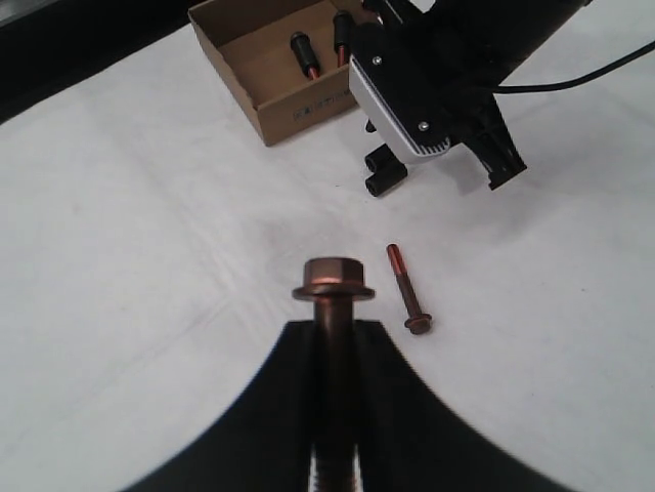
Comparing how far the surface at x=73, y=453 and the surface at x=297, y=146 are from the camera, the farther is the surface at x=297, y=146.
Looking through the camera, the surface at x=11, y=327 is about 39.7 centimetres away.
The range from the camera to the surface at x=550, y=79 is 48.1 centimetres.
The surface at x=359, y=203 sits 43.0 centimetres from the camera.
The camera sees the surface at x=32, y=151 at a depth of 48.0 centimetres.
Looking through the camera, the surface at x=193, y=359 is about 37.6 centimetres away.
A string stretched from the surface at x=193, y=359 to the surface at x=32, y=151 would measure 26.7 centimetres.
